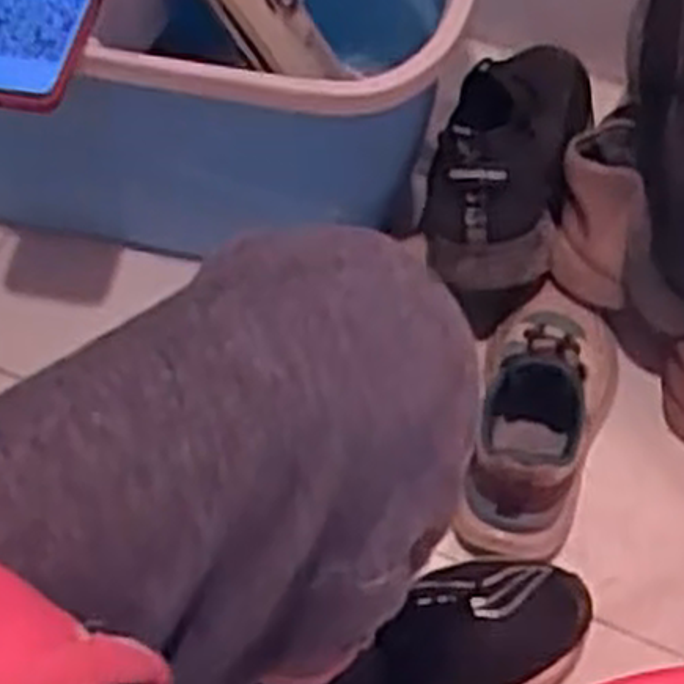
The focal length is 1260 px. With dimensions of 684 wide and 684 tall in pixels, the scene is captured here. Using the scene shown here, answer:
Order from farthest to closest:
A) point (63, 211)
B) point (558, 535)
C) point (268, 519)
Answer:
point (63, 211)
point (558, 535)
point (268, 519)

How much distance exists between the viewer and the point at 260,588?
0.418 m

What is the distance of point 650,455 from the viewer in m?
0.954

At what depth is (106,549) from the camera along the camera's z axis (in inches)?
15.79

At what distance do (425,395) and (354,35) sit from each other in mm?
733

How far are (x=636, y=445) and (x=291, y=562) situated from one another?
0.598 m

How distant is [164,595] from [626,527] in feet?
1.913

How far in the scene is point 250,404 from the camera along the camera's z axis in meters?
0.393

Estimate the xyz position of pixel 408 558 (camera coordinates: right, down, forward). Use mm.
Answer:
(22, 73, 425)

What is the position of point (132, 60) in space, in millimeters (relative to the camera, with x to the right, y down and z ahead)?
(-130, -174, 777)

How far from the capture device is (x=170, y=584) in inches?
15.63

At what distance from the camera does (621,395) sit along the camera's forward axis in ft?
3.198

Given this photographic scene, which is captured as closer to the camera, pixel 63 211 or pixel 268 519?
pixel 268 519

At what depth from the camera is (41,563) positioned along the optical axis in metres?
0.404

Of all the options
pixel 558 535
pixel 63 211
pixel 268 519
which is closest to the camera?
pixel 268 519

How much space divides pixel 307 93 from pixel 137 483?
1.431 feet

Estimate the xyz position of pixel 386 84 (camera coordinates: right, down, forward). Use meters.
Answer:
(0.027, -0.158, 0.776)

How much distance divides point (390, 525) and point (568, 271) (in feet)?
1.863

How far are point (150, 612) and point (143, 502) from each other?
0.035 meters

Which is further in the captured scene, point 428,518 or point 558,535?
point 558,535

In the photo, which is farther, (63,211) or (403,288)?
(63,211)

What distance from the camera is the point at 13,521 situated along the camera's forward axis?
405 millimetres

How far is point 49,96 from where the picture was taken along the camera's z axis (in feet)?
2.419
